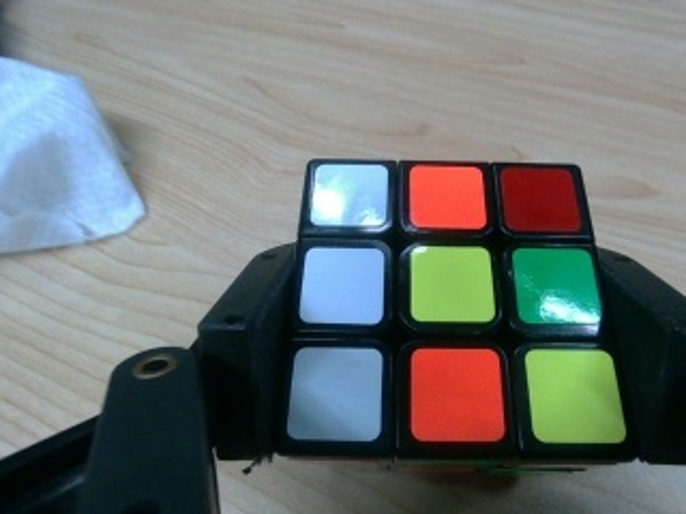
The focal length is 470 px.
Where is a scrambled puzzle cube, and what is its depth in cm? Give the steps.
Location: (451, 300)
Opposite edges: (292, 311), (605, 316)
Size in pixels = sqrt((605 - 292)**2 + (316 - 311)**2) = 313 px
Physical size ~ 5.8 cm
Distance from the camera = focal length * physical size / size in pixels = 470 * 5.8 / 313 = 8.7 cm
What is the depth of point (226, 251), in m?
0.17
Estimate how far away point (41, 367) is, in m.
0.15
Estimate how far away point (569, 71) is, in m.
0.22
